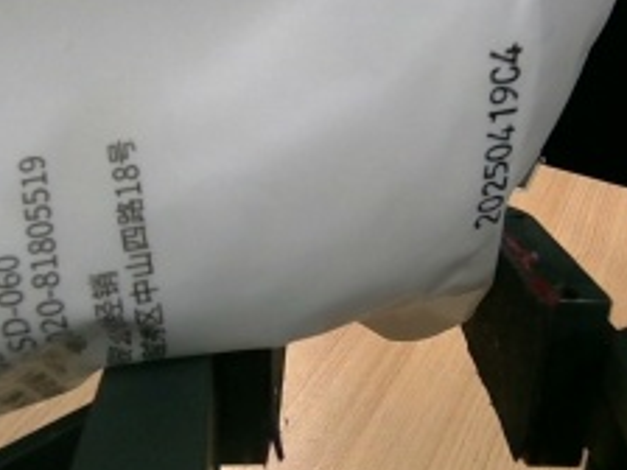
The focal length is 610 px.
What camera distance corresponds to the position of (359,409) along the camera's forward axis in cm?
21.7

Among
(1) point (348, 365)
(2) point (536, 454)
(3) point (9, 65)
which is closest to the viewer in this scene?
(3) point (9, 65)

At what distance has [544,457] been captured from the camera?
8.0 centimetres

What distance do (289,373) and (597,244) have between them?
17.3cm

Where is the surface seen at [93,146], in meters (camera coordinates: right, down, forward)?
(-0.021, -0.009, 0.058)

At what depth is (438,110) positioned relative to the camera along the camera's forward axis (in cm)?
6.3

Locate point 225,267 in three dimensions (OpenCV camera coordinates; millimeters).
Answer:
(-9, 3, 63)

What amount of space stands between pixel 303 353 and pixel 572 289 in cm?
17.1

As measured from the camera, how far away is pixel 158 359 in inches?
2.64

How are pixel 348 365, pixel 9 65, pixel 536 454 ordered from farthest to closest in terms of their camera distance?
1. pixel 348 365
2. pixel 536 454
3. pixel 9 65

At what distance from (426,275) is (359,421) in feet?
0.497

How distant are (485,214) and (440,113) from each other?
1.5cm

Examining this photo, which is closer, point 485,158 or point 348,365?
point 485,158

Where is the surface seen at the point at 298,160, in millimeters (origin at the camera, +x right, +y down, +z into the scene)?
(-2, -7, 61)

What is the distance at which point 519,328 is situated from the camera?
79mm

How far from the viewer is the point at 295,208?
62mm

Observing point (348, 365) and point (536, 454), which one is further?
point (348, 365)

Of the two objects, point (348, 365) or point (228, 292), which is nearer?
point (228, 292)

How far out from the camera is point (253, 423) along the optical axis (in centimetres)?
7.8

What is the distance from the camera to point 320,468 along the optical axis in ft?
0.649

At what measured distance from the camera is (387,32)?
0.060 metres
